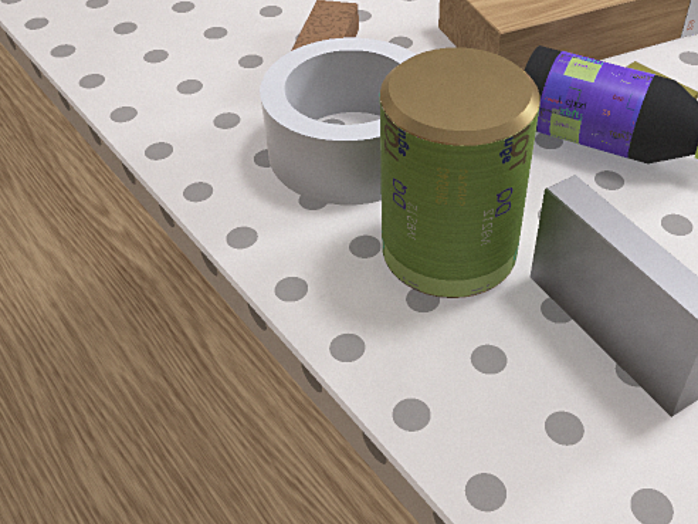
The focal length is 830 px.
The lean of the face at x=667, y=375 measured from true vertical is 0 degrees.
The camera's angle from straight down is 43 degrees.
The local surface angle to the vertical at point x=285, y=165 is 0 degrees.
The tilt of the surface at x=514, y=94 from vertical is 90 degrees.
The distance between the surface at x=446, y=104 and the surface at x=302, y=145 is 11.7 centimeters.
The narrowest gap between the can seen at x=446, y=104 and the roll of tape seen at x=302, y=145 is 1.7 centimeters.
